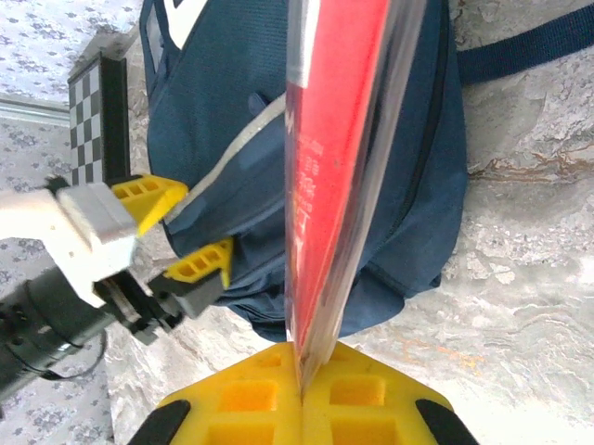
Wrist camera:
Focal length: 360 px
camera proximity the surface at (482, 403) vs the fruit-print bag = No fruit-print bag visible
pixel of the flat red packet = (329, 167)
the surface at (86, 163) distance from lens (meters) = 0.66
